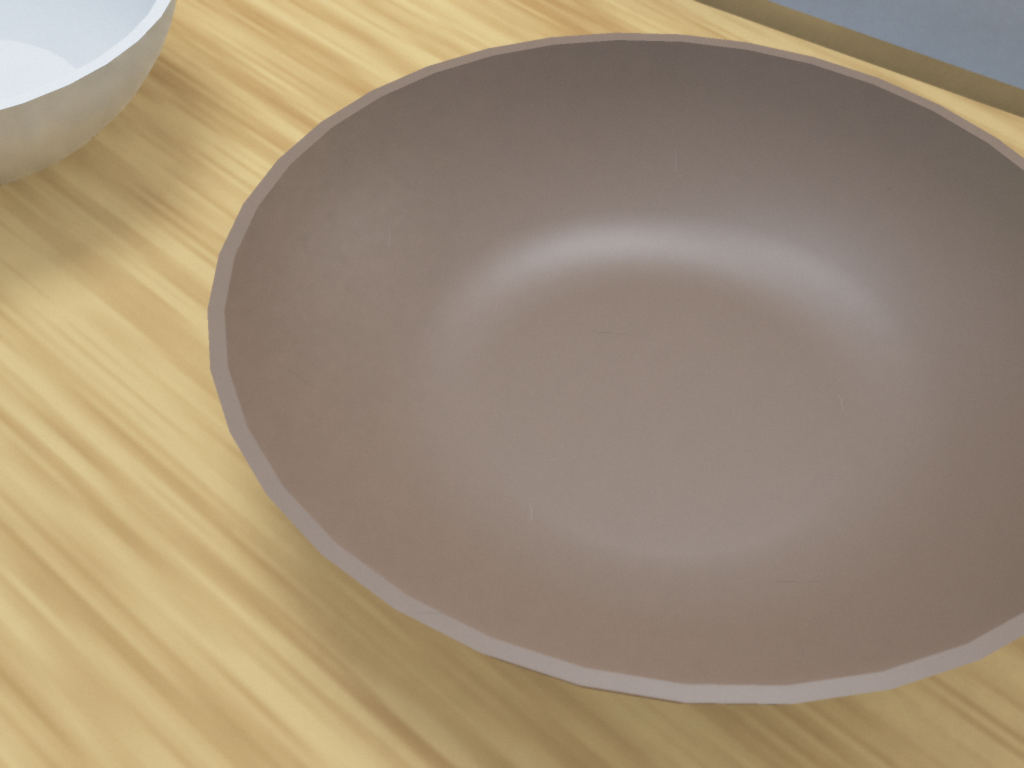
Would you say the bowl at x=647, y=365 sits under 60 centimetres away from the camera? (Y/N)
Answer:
Y
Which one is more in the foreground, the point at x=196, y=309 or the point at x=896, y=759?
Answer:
the point at x=896, y=759
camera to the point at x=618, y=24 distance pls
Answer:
38.3 centimetres
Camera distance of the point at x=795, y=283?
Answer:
30.5 centimetres
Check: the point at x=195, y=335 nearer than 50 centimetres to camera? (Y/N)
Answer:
Y
